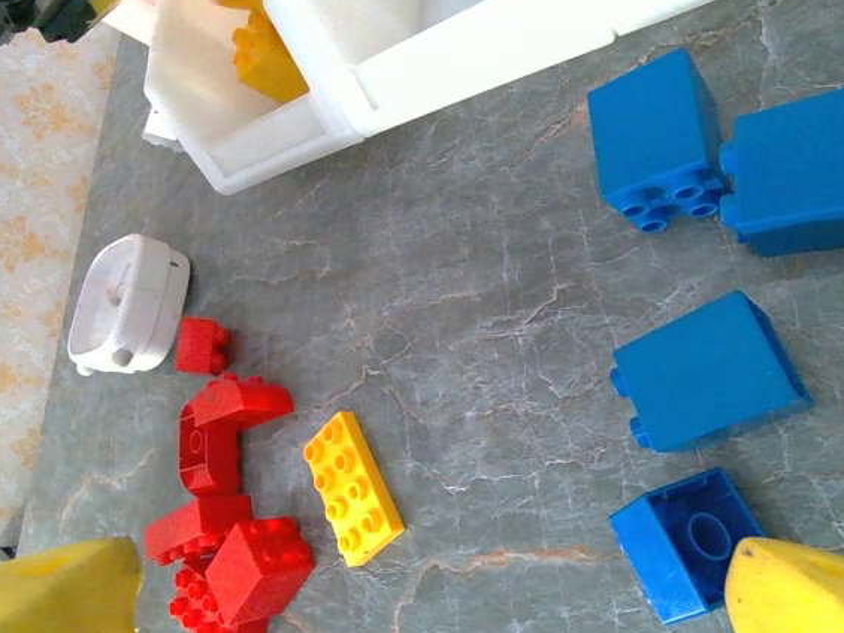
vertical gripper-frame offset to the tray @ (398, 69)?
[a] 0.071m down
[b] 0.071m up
b

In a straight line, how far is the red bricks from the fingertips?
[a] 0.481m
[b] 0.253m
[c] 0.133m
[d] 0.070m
b

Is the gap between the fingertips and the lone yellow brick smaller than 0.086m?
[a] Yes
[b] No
b

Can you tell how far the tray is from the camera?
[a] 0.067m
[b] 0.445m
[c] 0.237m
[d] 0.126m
c

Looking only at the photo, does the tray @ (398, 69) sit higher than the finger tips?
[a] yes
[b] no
a

